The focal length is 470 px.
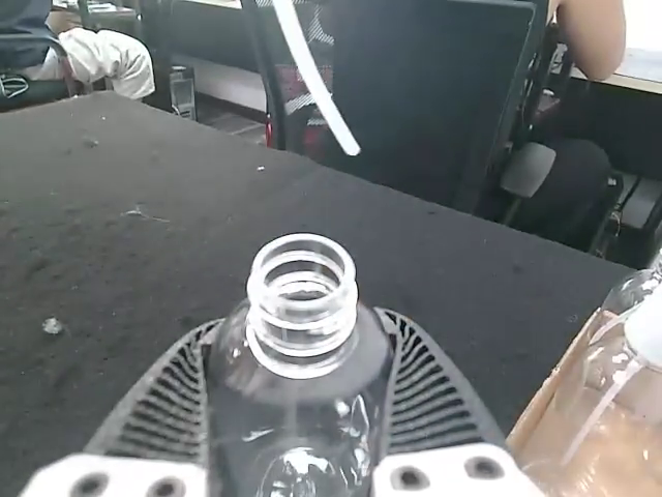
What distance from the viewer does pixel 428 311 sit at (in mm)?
315

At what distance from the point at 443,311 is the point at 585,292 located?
0.113m

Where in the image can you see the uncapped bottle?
(300, 311)

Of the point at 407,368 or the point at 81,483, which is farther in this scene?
the point at 407,368

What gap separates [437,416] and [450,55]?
2.192 ft

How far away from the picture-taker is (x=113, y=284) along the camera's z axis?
1.082 ft

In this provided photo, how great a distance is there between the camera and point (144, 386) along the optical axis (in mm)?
98

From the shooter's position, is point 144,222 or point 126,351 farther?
point 144,222

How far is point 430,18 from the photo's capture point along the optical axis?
0.652m

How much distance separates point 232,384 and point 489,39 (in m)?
0.651

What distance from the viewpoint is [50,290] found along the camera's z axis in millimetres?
321

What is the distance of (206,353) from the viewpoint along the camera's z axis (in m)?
0.113

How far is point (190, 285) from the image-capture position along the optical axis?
33.4 cm

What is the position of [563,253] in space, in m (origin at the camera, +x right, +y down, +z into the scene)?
(0.191, 0.009, 0.379)

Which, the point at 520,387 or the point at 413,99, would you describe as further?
the point at 413,99

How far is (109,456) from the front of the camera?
80 millimetres

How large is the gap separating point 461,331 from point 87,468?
0.259 metres

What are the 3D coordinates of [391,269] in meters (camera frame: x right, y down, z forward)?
(0.049, 0.021, 0.349)
